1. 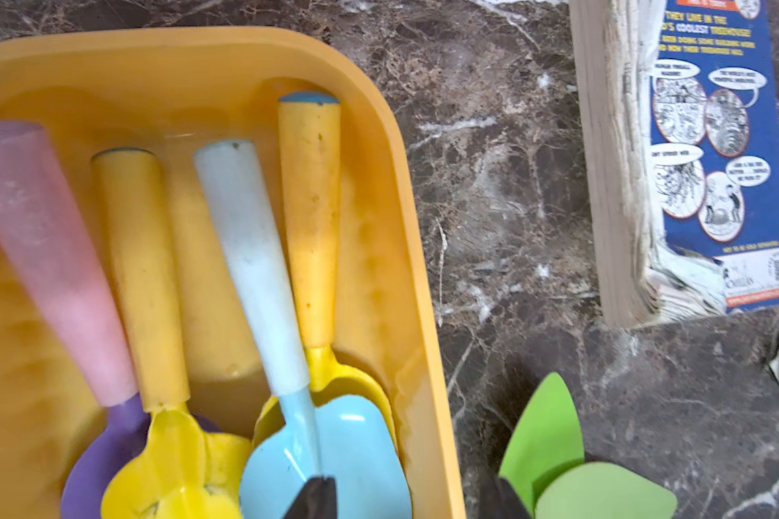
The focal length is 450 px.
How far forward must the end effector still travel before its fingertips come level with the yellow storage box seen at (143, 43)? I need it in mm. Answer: 102 mm.
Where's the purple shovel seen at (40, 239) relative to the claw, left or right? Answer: Left.
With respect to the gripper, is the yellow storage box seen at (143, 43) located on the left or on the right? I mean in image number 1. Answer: Left.
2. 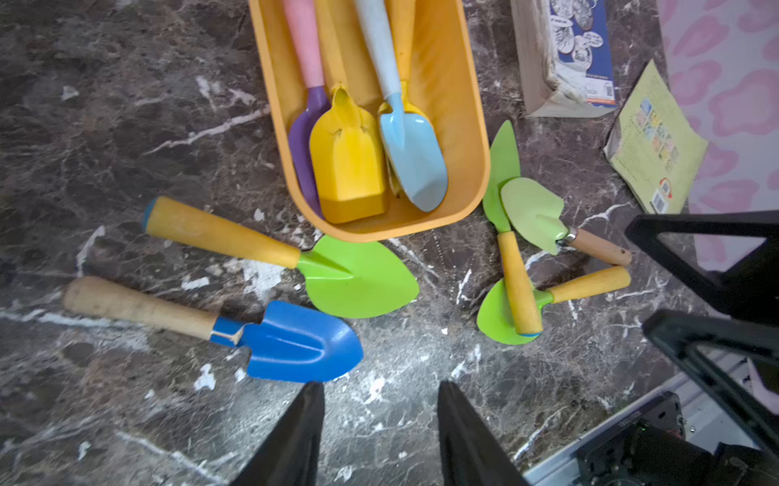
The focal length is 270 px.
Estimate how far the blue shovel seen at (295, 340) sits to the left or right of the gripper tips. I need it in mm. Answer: 72 mm to the left.
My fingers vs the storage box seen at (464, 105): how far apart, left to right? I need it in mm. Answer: 70 mm to the right.
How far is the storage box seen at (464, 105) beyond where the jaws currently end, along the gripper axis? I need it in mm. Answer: 193 mm.
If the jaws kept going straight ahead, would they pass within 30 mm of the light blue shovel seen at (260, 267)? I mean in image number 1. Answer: No.
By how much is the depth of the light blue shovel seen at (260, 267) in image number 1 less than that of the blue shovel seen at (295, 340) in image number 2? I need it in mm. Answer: 49 mm.
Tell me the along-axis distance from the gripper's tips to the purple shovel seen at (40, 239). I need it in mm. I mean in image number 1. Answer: 71 mm.
